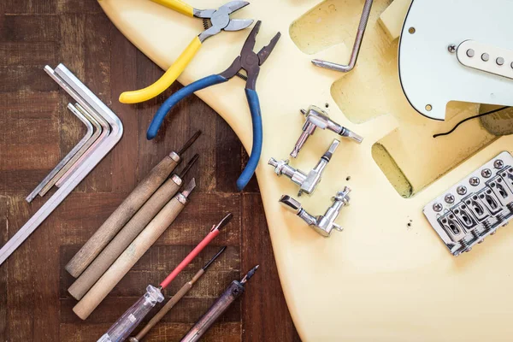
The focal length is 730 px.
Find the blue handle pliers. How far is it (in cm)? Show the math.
Pixel: (250, 92)
Endpoints: (237, 186), (261, 22)
Apparent size = sqrt((261 - 237)^2 + (186 - 22)^2) = 166 px
Physical size ≈ 11.7 cm
Depth = focal length * physical size / apparent size = 730 * 11.7 / 166 = 51.5 cm
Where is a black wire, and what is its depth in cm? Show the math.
Pixel: (468, 119)
Endpoints: (433, 137), (507, 106)
Apparent size = sqrt((507 - 433)^2 + (137 - 106)^2) = 80 px
Physical size ≈ 6.0 cm
Depth = focal length * physical size / apparent size = 730 * 6.0 / 80 = 54.8 cm
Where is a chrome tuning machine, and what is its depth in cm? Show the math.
Pixel: (324, 219)
Endpoints: (280, 202), (348, 204)
Apparent size = sqrt((348 - 280)^2 + (204 - 202)^2) = 68 px
Physical size ≈ 4.7 cm
Depth = focal length * physical size / apparent size = 730 * 4.7 / 68 = 50.5 cm
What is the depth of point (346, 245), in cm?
52.1
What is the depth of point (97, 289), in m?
0.558
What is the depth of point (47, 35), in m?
0.570
